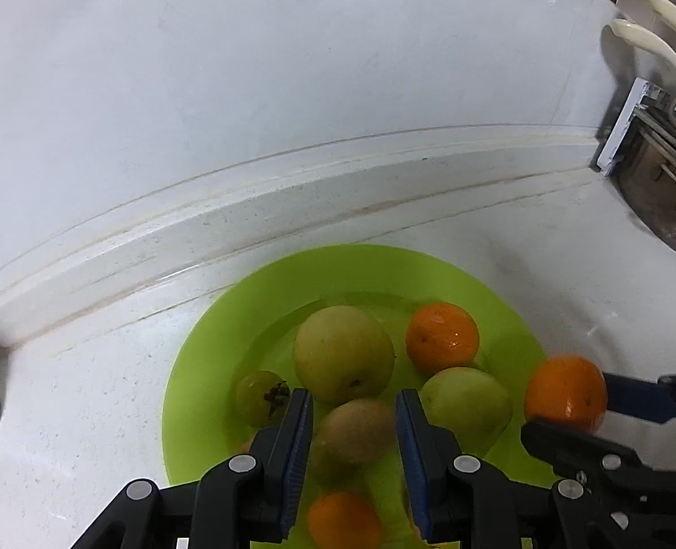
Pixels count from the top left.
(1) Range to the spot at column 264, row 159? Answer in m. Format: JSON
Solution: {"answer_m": 0.228}
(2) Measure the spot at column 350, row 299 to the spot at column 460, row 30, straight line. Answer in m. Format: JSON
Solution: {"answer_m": 0.216}
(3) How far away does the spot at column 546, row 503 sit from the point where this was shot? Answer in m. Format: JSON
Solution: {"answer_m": 0.057}
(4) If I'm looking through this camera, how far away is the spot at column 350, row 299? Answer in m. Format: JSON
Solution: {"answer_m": 0.217}
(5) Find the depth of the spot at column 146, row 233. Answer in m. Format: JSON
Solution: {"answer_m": 0.208}
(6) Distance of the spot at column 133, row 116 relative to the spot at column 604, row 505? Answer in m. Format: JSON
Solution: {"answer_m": 0.270}
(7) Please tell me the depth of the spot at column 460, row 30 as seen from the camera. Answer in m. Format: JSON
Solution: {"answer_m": 0.204}
